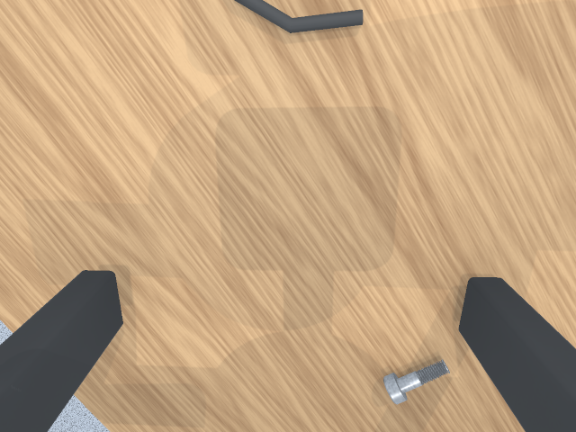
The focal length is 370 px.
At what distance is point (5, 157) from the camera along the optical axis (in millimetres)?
118

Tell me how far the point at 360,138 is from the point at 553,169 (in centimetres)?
5.7

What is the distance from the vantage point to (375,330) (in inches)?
5.10

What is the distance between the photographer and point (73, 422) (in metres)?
1.353

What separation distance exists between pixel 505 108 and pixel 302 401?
12.0cm

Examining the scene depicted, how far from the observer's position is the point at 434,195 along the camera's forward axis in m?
0.114

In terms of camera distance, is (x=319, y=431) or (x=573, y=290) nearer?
(x=573, y=290)

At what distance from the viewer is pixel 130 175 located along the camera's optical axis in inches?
4.60

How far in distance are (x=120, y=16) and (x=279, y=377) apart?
0.127 m

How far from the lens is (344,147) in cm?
11.1

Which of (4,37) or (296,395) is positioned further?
(296,395)

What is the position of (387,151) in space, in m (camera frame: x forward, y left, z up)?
(0.110, -0.029, 0.019)

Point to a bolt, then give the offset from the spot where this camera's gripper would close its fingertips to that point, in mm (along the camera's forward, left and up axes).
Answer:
(412, 381), offset (8, -42, -29)

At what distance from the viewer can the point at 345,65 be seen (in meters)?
0.103

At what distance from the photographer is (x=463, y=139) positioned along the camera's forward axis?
10.8cm

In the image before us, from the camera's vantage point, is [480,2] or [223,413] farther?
[223,413]

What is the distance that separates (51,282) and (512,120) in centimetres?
15.6

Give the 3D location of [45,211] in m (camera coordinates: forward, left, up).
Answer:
(0.123, 0.079, 0.001)
